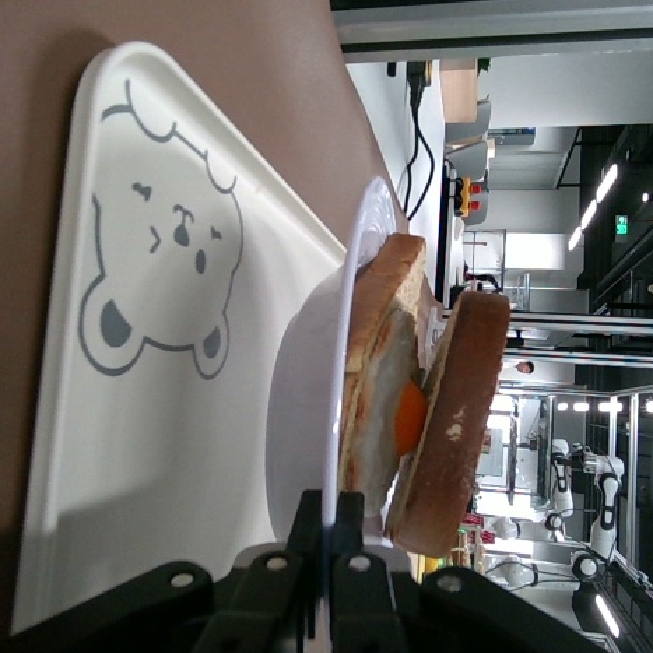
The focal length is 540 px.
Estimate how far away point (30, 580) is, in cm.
14.9
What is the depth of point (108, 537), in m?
0.185
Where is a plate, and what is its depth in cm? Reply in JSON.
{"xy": [309, 371], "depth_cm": 16.2}
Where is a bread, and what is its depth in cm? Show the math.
Location: (436, 476)
Endpoints: (418, 551), (483, 292)
Apparent span = √((483 − 418)² + (551 − 292)²) = 267 px
Real span ≈ 9.2 cm
Depth = focal length × real span / apparent span = 540 × 9.2 / 267 = 18.6 cm
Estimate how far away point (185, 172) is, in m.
0.222
